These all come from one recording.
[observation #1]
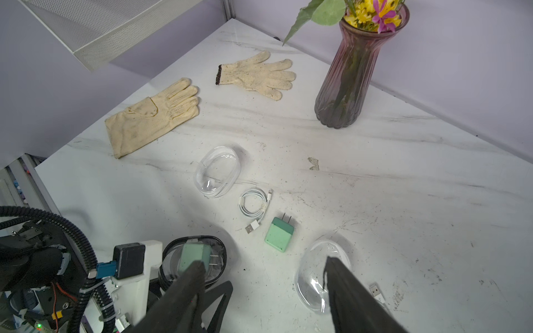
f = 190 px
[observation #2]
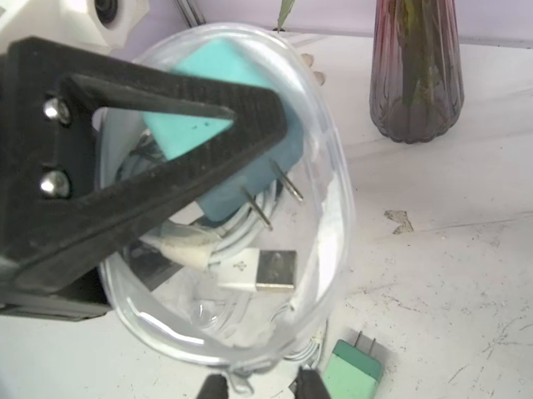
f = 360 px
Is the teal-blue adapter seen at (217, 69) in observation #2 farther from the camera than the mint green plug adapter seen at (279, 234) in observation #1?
No
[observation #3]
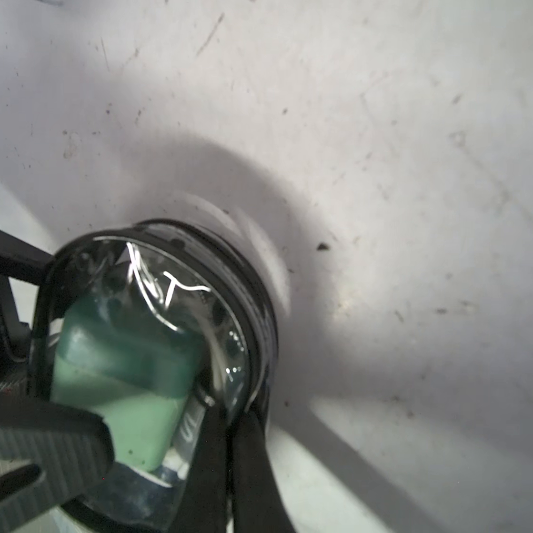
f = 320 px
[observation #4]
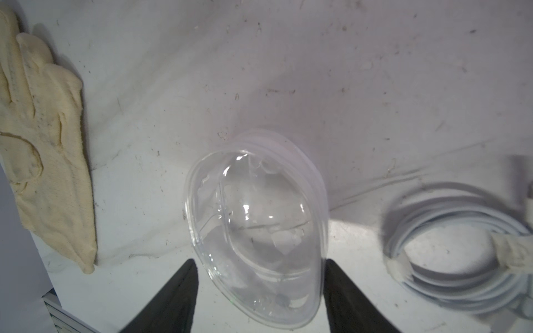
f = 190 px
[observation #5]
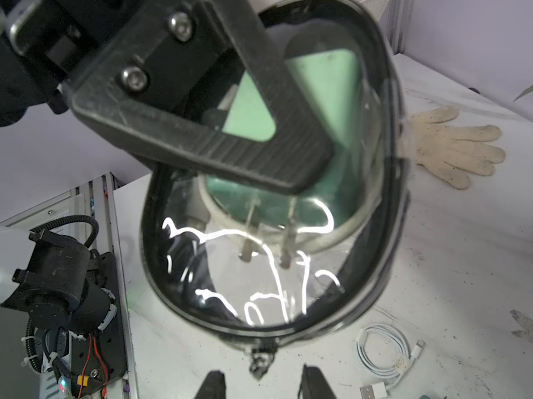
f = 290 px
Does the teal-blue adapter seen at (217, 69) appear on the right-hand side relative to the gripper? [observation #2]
No
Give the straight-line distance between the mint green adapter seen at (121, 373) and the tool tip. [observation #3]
0.035 meters
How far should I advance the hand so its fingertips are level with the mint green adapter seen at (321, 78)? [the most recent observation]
0.028 meters
